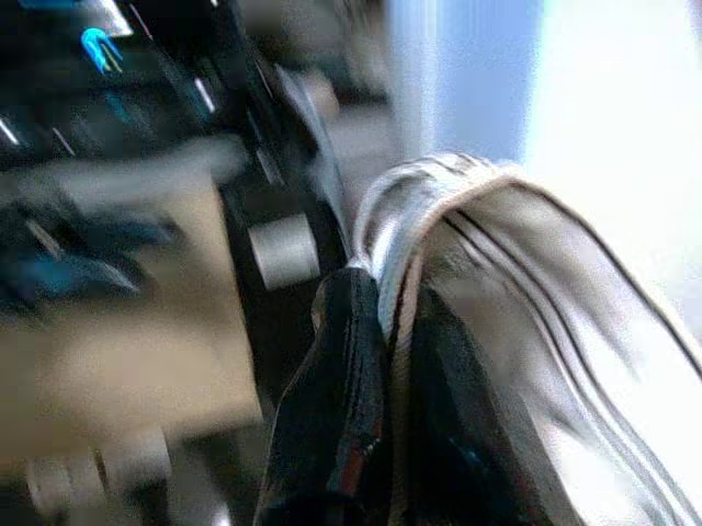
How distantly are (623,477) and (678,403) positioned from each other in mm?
20

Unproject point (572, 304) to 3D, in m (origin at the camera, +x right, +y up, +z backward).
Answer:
(0.048, -0.010, -0.096)

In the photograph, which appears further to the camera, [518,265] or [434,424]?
[518,265]

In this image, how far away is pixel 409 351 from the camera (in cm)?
7.1

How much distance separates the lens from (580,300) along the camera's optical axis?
3.74 inches

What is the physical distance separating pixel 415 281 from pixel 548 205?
0.04 meters

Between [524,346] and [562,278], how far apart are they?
17 millimetres

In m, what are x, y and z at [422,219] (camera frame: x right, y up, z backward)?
(0.013, 0.007, -0.080)

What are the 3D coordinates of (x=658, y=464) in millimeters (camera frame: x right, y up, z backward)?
(67, -45, -95)

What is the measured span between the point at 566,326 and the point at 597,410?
0.02 meters

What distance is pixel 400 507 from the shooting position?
2.57 inches

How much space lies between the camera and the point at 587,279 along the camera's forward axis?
94mm

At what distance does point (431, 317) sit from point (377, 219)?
29 millimetres

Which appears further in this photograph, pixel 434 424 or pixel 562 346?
pixel 562 346

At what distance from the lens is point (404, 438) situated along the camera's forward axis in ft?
0.22

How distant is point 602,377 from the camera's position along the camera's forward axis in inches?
3.81

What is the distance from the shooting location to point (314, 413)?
0.198ft

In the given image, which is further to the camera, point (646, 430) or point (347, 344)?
point (646, 430)

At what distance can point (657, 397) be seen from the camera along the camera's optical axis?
0.314 ft

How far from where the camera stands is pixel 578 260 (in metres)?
0.09
